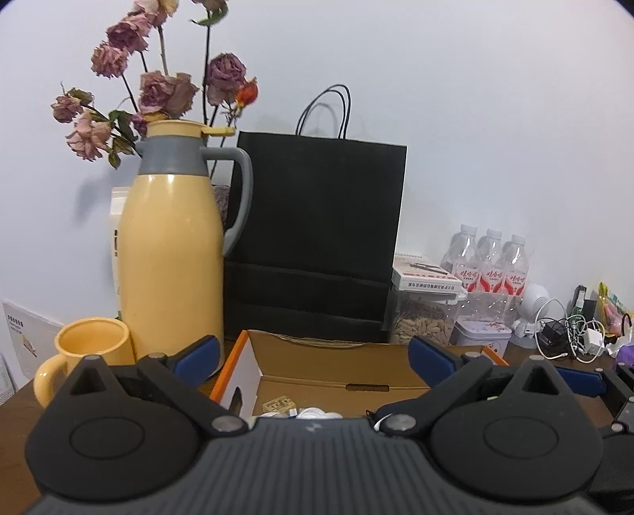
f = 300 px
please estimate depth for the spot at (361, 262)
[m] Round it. 0.43
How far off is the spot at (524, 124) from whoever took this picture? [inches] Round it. 18
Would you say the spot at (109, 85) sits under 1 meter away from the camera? yes
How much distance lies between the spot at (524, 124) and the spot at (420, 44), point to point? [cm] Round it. 28
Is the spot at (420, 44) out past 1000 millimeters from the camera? no
